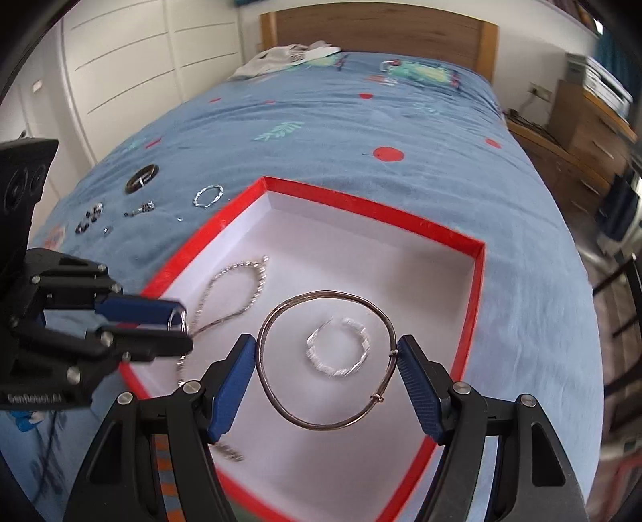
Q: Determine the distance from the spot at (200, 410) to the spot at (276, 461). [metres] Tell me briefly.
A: Around 0.08 meters, point to point.
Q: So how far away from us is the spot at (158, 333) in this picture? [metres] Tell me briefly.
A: Approximately 0.10 meters.
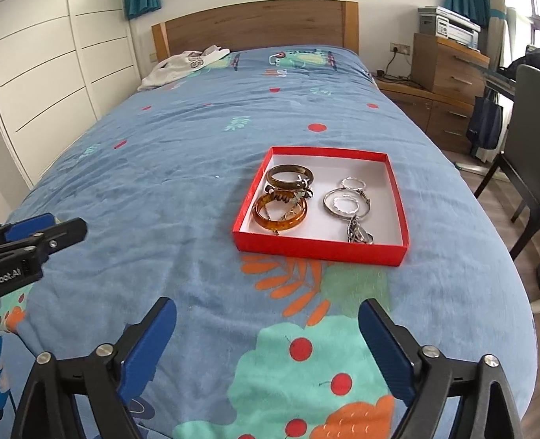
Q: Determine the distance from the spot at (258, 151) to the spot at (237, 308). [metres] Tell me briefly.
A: Around 0.32 meters, point to point.
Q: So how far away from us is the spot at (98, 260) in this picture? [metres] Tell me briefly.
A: Approximately 0.30 meters.
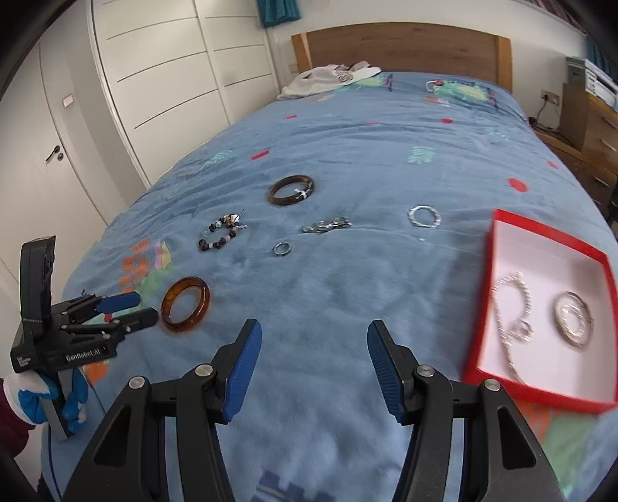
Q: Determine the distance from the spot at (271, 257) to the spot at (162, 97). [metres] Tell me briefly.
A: Around 1.28 meters, point to point.
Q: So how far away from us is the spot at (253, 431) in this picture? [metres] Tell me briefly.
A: Approximately 0.15 meters.
